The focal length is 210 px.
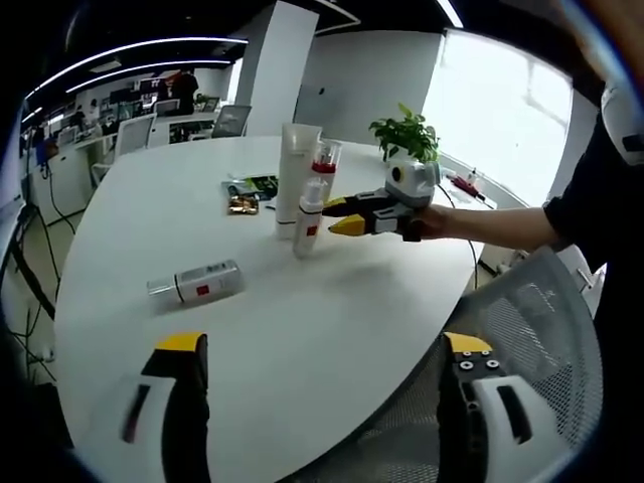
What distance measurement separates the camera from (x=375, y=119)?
251.6 cm

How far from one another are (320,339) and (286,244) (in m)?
0.17

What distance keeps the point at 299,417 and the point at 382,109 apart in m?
3.08

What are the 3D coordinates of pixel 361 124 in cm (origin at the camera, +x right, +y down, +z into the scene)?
(51.6, -169.1, 269.8)

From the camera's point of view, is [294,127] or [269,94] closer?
[294,127]

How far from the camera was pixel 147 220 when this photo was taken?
0.30 metres

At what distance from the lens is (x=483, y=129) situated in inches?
63.78

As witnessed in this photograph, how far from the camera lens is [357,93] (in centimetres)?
254.0

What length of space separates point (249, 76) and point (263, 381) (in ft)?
10.54

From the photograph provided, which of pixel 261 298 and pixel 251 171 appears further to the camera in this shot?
pixel 251 171

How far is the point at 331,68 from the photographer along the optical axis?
2.67 metres

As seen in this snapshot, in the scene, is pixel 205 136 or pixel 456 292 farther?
pixel 205 136

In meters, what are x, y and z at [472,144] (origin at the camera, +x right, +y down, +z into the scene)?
(1.653, -1.099, 1.788)

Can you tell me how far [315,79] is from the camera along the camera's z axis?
2.95 meters

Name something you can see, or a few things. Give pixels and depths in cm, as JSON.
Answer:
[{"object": "tabletop", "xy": [302, 332], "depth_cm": 22.4}, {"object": "bottle", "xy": [311, 216], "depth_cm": 28.0}]

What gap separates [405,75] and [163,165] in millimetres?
2861

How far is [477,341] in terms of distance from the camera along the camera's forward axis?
84 millimetres

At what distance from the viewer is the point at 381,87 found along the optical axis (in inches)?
89.11
